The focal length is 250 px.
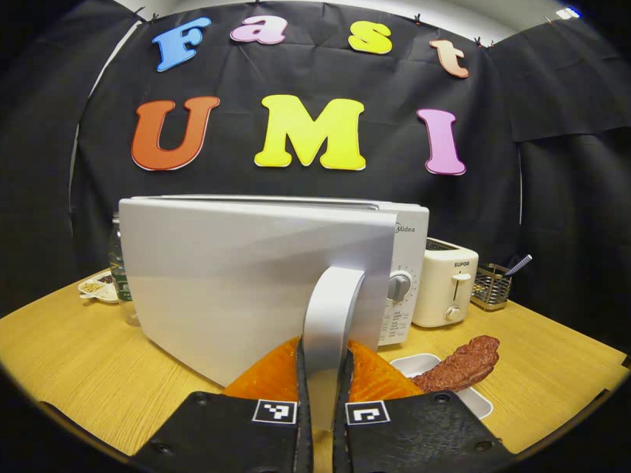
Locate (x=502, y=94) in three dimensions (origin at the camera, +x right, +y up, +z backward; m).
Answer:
(0.841, 0.728, -0.694)

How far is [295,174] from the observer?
0.730m

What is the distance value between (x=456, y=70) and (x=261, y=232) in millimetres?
1151

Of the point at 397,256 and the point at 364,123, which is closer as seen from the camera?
the point at 397,256

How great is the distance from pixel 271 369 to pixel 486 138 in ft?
3.490

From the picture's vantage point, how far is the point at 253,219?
140 mm

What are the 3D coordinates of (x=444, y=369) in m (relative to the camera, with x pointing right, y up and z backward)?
(0.137, -0.166, -0.205)

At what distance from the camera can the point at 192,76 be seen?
616mm

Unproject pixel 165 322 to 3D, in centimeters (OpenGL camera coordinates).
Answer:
(-15.8, -10.3, -21.0)

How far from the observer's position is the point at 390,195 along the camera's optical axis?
0.739 metres

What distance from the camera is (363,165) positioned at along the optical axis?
0.743 meters

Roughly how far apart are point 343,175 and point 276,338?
0.674 meters

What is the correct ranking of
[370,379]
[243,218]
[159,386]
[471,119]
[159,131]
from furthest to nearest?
[471,119]
[159,131]
[159,386]
[243,218]
[370,379]

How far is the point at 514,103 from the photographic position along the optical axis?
659 millimetres

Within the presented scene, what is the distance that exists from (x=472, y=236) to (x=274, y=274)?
33.88 inches

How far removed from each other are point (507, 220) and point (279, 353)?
103.1 centimetres

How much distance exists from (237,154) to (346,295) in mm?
701

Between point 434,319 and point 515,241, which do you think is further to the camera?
point 515,241

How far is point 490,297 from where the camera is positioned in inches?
16.71

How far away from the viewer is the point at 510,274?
40.0 centimetres

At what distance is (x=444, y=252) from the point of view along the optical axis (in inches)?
14.84

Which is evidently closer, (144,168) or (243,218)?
(243,218)

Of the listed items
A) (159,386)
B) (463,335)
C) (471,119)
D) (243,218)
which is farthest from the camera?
(471,119)
